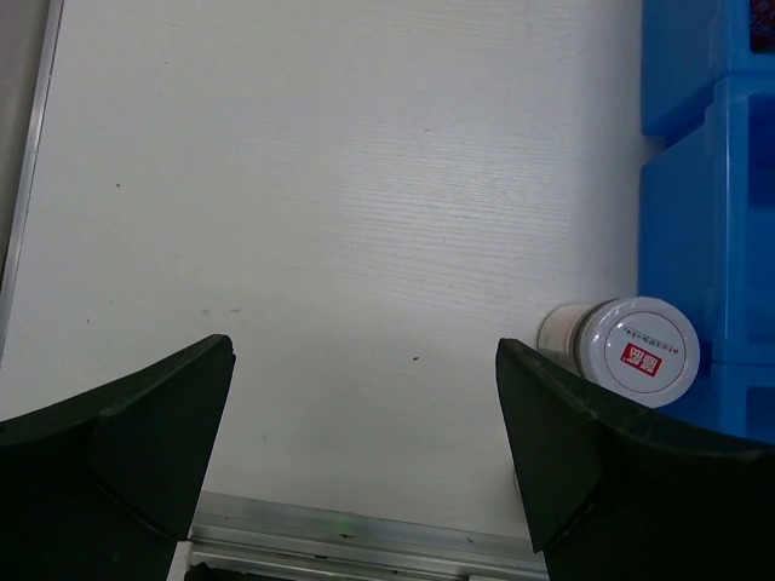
The white-lidded jar has a depth from the camera of 25.6cm.
With respect to the gripper tips, the lateral displacement of the white-lidded jar is 14.4cm to the right.
From the end effector fingertips to the blue bin seen at (x=709, y=187) it is 23.5cm.
